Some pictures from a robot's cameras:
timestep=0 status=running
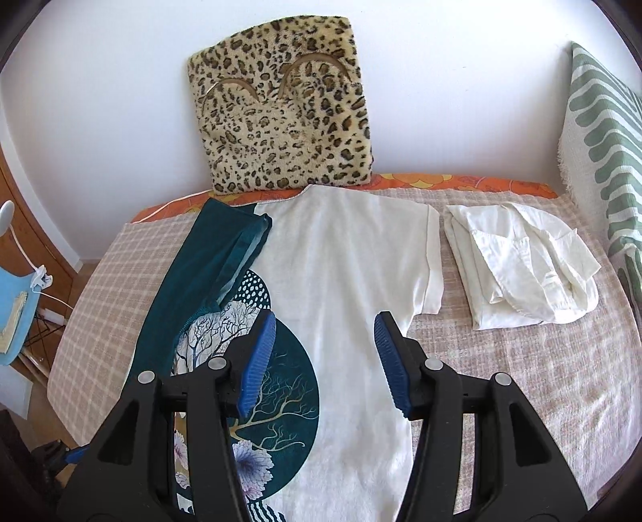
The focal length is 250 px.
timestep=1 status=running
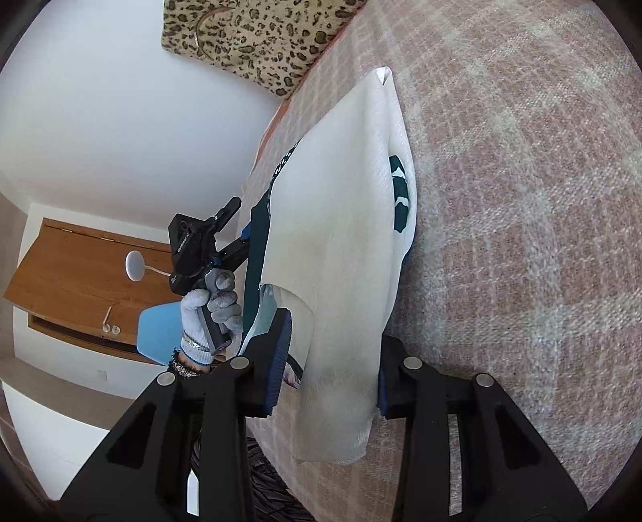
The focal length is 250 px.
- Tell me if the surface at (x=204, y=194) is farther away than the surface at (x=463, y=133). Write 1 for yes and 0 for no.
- 1
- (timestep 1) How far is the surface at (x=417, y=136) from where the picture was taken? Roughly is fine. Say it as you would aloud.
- Thirteen centimetres.
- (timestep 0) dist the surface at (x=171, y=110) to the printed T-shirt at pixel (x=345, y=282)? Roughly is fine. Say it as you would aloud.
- Fifty-nine centimetres.
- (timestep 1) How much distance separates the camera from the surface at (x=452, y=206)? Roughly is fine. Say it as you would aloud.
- Eleven centimetres.
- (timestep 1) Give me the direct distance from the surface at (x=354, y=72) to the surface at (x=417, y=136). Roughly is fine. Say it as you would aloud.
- Fourteen centimetres.
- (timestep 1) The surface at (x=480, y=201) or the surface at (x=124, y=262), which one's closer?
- The surface at (x=480, y=201).
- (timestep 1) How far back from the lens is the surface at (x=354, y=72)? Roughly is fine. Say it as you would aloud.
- Twenty-one centimetres.
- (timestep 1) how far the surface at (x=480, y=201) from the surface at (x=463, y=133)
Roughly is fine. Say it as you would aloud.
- Four centimetres.
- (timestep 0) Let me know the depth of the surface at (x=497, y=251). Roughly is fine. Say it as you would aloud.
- Twenty-five centimetres.
